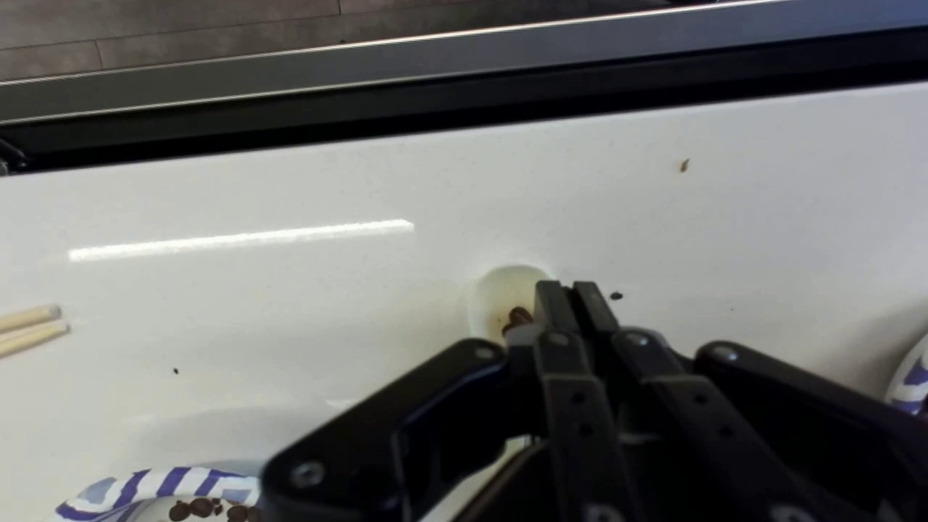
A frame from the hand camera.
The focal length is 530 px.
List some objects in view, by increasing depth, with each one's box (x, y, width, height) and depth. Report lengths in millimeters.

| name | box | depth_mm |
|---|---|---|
| blue white striped bowl | [48, 467, 212, 55] | 190 |
| brown coffee bean | [508, 307, 26, 19] | 205 |
| wooden chopstick | [0, 304, 62, 30] | 211 |
| wooden chopstick | [0, 321, 70, 36] | 213 |

